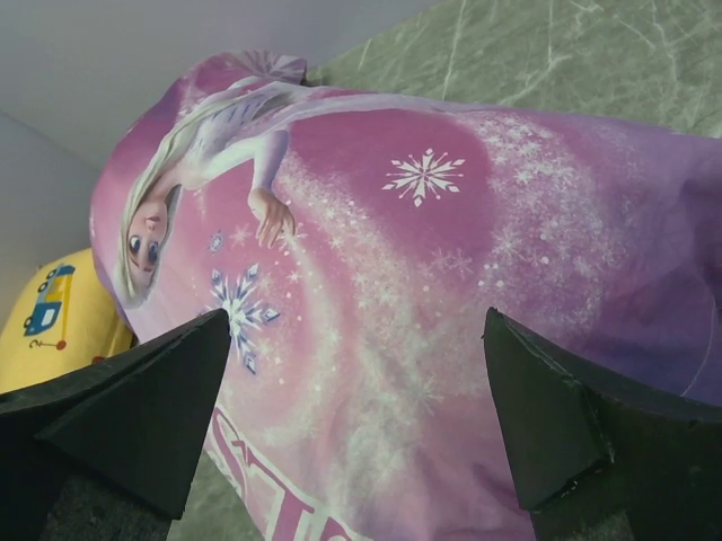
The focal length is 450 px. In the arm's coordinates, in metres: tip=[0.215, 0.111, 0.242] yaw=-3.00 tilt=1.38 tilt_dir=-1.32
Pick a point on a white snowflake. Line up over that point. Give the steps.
White snowflake: at (424, 175)
Where the gripper would land: (437, 368)
Gap right in the image ≈ 0.004 m
Gap up in the image ≈ 0.100 m
Image right, in the arm's axes = (cos(yaw), sin(yaw)) = (cos(-3.00), sin(-3.00)) = (-0.990, -0.141)
Image up, in the arm's axes = (-sin(yaw), cos(yaw)) = (0.141, -0.990)
Move = gap right * image right + gap up * image up = 0.004 * (-0.990, -0.141) + 0.100 * (0.141, -0.990) = (0.010, -0.100) m
New position = tip + move = (0.215, 0.111) + (0.010, -0.100) = (0.225, 0.011) m
Distance to move = sqrt(0.010^2 + (-0.100)^2) = 0.100 m
Already lined up (within 0.02 m)? 0.100 >= 0.02, so no
